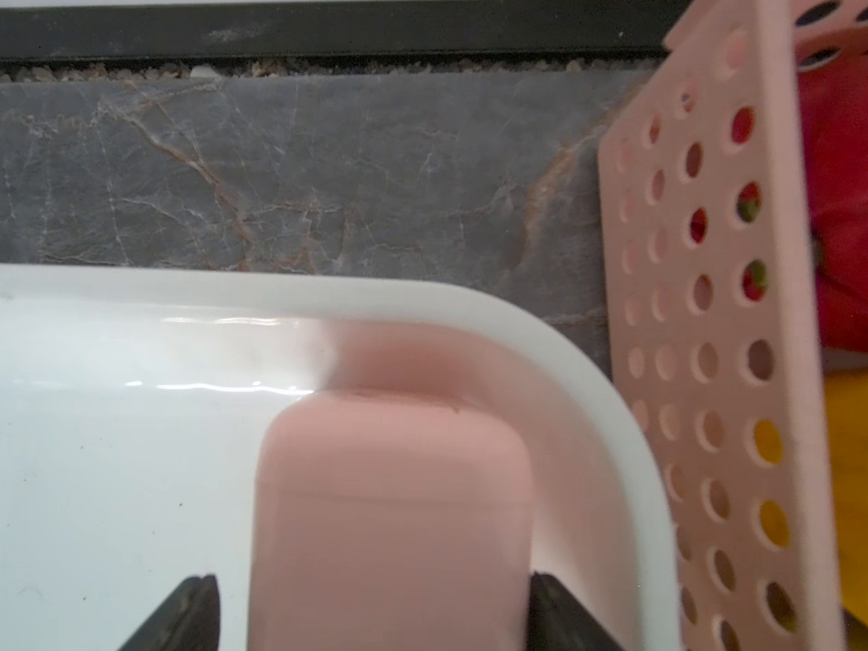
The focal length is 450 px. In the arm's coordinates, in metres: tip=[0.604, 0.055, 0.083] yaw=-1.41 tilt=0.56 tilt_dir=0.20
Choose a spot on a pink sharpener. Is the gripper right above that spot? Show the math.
Pink sharpener: at (386, 555)
Where the gripper would land: (371, 598)
Gap right in the image: about 0.002 m
Gap up in the image: about 0.014 m
Image right, in the arm's axes = (cos(yaw), sin(yaw)) = (cos(-1.41), sin(-1.41)) = (0.160, -0.987)
Image up, in the arm's axes = (-sin(yaw), cos(yaw)) = (0.987, 0.160)
Move = gap right * image right + gap up * image up = 0.002 * (0.160, -0.987) + 0.014 * (0.987, 0.160) = (0.014, 0.000) m
Goal = tip + move = (0.604, 0.055) + (0.014, 0.000) = (0.618, 0.055) m
Length of the move = sqrt(0.014^2 + 0.000^2) = 0.014 m
Lined up (within 0.02 m)? 0.014 < 0.02, so yes
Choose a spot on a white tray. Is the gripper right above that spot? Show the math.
White tray: at (85, 280)
Where the gripper would land: (371, 598)
Gap right in the image: about -0.060 m
Gap up in the image: about 0.061 m
Image right, in the arm's axes = (cos(yaw), sin(yaw)) = (cos(-1.41), sin(-1.41)) = (0.160, -0.987)
Image up, in the arm's axes = (-sin(yaw), cos(yaw)) = (0.987, 0.160)
Move = gap right * image right + gap up * image up = -0.060 * (0.160, -0.987) + 0.061 * (0.987, 0.160) = (0.051, 0.069) m
Goal = tip + move = (0.604, 0.055) + (0.051, 0.069) = (0.655, 0.124) m
Length of the move = sqrt(0.051^2 + 0.069^2) = 0.086 m
Lined up (within 0.02 m)? 0.086 >= 0.02, so no
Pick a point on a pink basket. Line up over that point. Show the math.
Pink basket: at (717, 371)
Where the gripper would land: (371, 598)
Gap right in the image: about 0.079 m
Gap up in the image: about 0.045 m
Image right, in the arm's axes = (cos(yaw), sin(yaw)) = (cos(-1.41), sin(-1.41)) = (0.160, -0.987)
Image up, in the arm's axes = (-sin(yaw), cos(yaw)) = (0.987, 0.160)
Move = gap right * image right + gap up * image up = 0.079 * (0.160, -0.987) + 0.045 * (0.987, 0.160) = (0.057, -0.071) m
Goal = tip + move = (0.604, 0.055) + (0.057, -0.071) = (0.661, -0.016) m
Length of the move = sqrt(0.057^2 + (-0.071)^2) = 0.091 m
Lined up before moving (within 0.02 m)? 0.091 >= 0.02, so no
